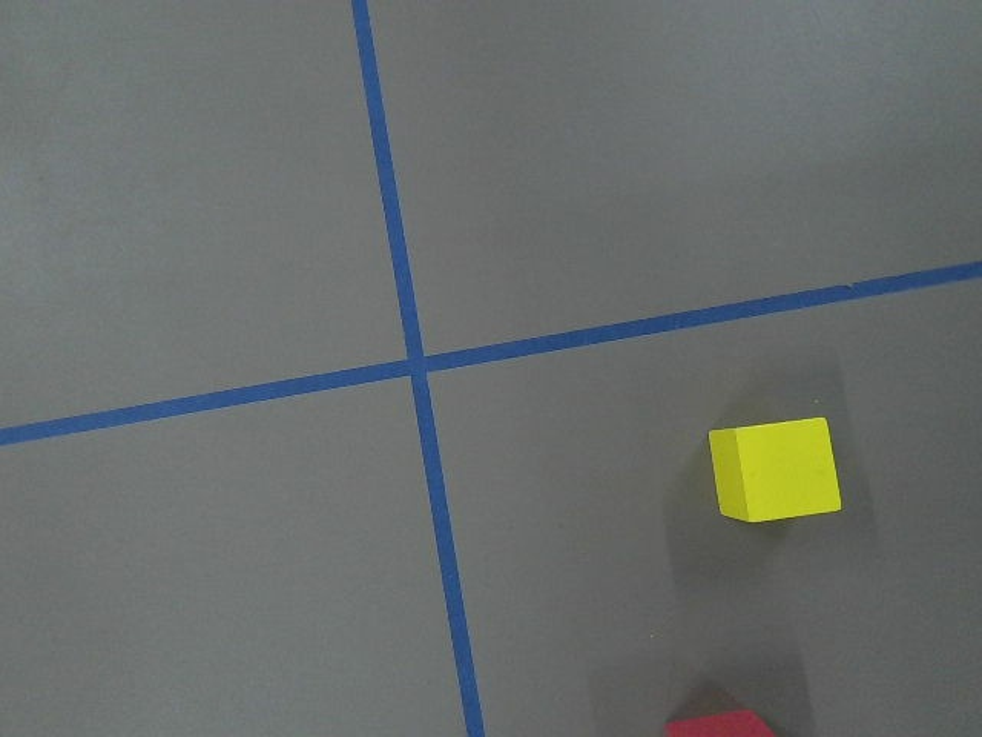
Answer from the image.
1. the depth at the yellow block?
37.2 cm.
2. The yellow block less wide than 10 cm? Write 1 for yes and 0 for no.
1
